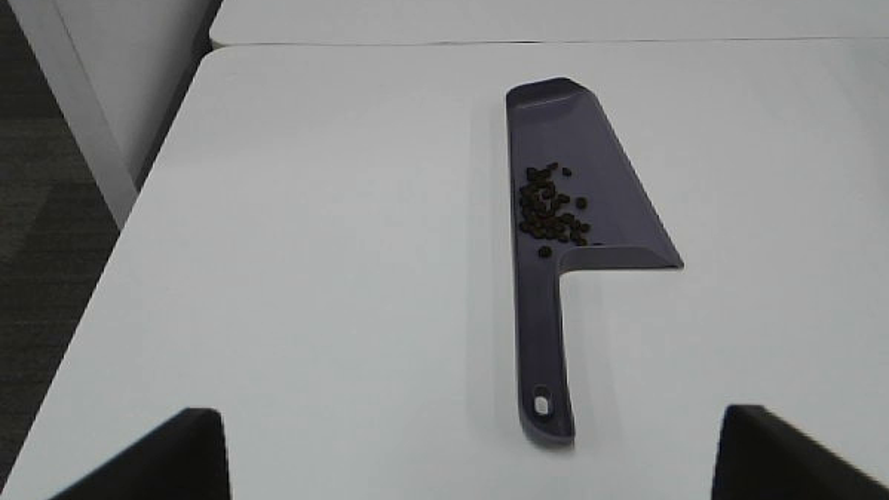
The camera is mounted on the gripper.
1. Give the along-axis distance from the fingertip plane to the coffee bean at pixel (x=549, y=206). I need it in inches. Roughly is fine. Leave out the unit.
17
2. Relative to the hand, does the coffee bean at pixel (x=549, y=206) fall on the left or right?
right
